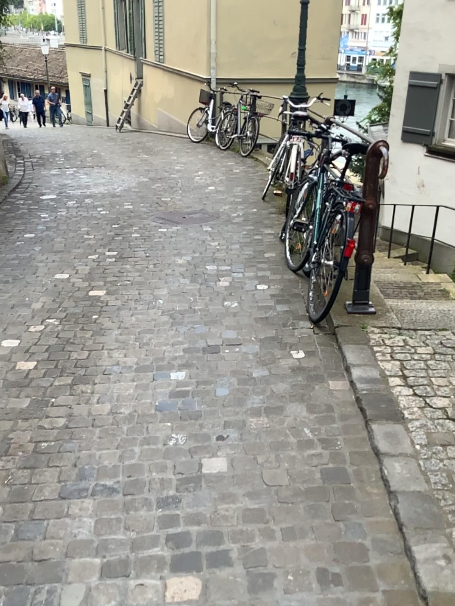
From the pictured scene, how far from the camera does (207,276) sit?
15.4 ft

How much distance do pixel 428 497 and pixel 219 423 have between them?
0.92m

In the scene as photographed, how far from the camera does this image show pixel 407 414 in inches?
106

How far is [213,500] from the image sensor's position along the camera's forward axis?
224cm

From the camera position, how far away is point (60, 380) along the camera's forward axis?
10.3 ft

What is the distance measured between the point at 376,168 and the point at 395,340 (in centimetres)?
92

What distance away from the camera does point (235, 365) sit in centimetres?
327

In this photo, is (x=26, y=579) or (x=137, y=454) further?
(x=137, y=454)

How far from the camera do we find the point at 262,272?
4.74m

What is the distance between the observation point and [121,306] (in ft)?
13.5

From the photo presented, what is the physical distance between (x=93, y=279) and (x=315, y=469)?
2714mm

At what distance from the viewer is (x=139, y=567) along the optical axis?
193 centimetres

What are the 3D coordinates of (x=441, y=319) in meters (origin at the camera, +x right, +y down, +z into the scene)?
(1.22, 0.09, 3.71)

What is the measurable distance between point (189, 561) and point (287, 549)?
306mm

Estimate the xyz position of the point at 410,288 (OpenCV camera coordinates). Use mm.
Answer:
(1232, -97, 4384)

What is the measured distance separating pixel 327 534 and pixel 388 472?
0.40m

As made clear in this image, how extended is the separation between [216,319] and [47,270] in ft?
5.49

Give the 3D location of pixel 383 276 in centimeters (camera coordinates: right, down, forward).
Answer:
(112, -19, 471)

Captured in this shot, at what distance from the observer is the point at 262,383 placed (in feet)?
10.1
